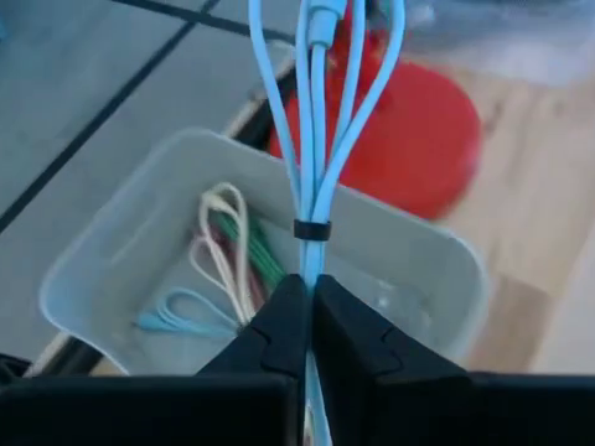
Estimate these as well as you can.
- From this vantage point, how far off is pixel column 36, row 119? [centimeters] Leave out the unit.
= 202.3
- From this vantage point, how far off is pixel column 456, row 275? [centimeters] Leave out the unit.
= 19.7
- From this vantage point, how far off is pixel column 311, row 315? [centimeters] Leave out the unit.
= 8.9
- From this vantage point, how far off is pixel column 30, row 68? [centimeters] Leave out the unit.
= 224.2
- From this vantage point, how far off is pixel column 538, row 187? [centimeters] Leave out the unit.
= 27.4
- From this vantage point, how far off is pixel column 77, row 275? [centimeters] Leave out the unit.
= 23.3
